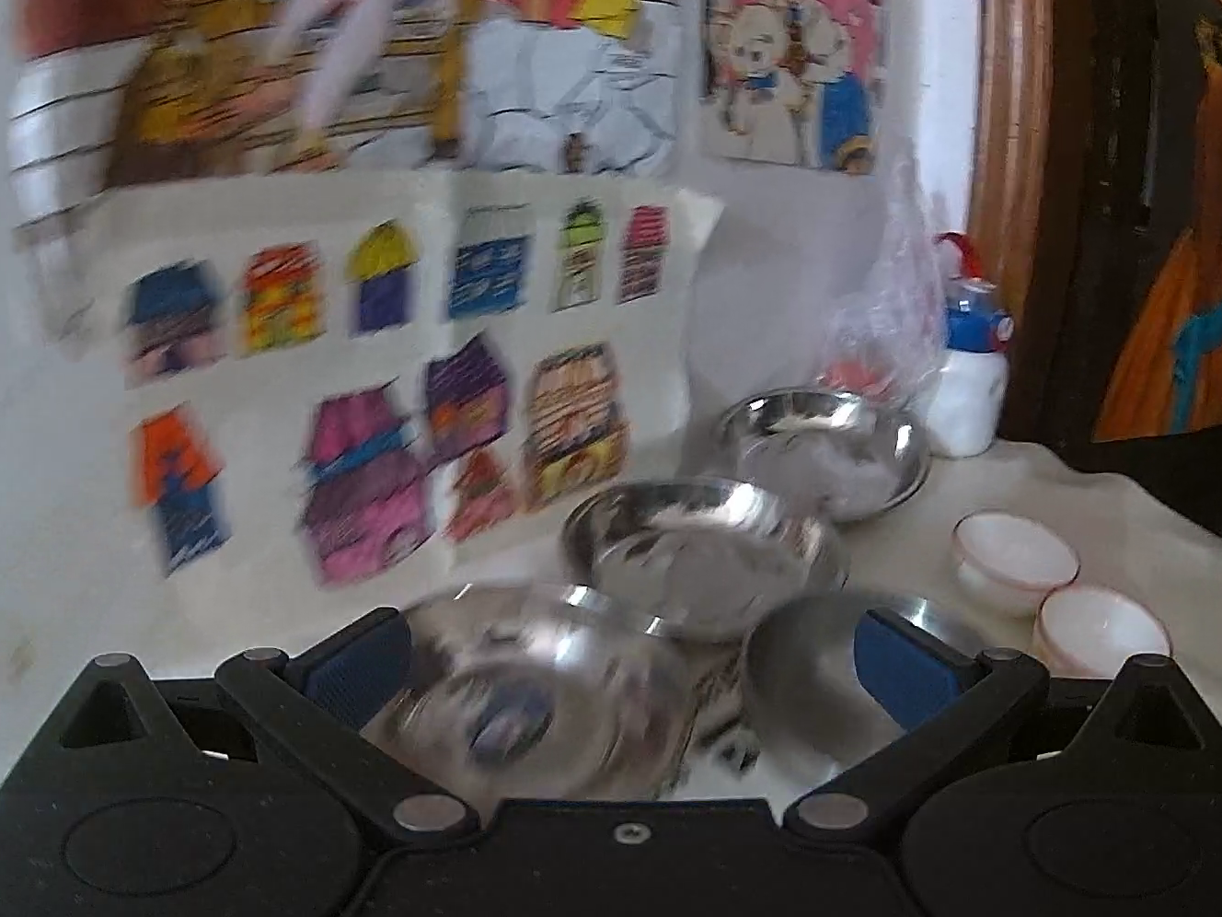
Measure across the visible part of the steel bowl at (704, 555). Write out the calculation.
True span ≈ 15.9 cm
Edge pixels: (570, 560), (846, 560)
Span in the image = 846 - 570 = 276 px
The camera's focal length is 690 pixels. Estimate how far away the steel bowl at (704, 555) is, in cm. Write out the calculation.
Depth = focal length * true span / span in the image = 690 * 15.9 / 276 = 39.8 cm
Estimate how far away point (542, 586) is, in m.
0.360
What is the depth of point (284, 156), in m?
0.271
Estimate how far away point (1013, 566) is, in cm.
40.0
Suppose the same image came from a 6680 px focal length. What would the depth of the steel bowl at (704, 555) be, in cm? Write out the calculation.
Depth = focal length * true span / span in the image = 6680 * 15.9 / 276 = 384.8 cm
